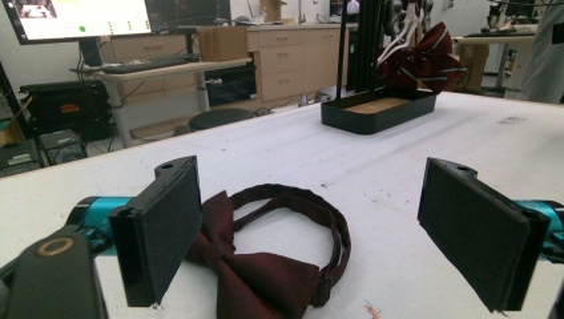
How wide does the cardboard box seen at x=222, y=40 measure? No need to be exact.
Roughly 17 cm.
